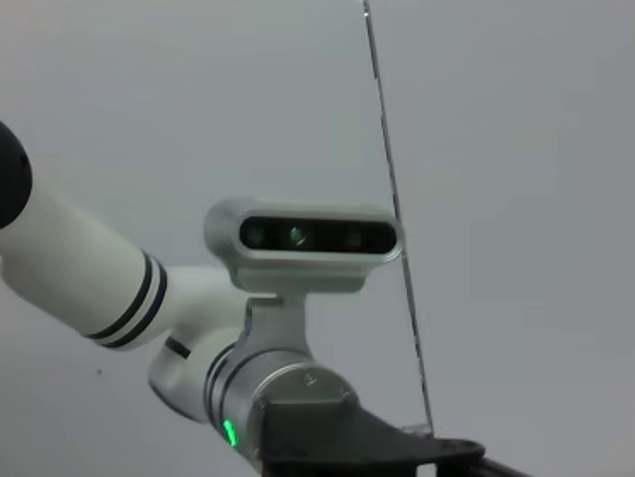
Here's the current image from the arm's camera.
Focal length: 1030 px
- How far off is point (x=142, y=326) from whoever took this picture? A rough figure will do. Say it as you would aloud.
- fifty-three centimetres
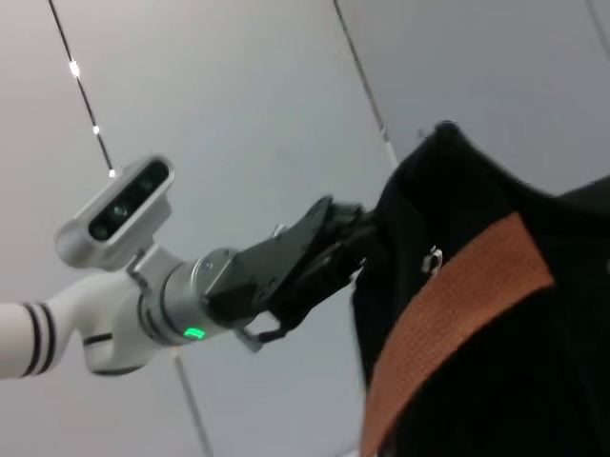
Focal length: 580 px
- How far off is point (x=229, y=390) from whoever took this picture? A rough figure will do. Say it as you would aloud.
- seventy-eight centimetres
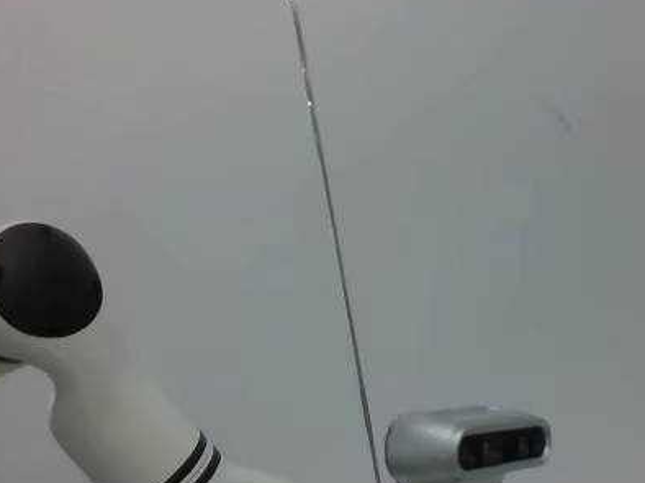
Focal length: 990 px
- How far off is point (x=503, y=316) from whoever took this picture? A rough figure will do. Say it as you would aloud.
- ninety centimetres
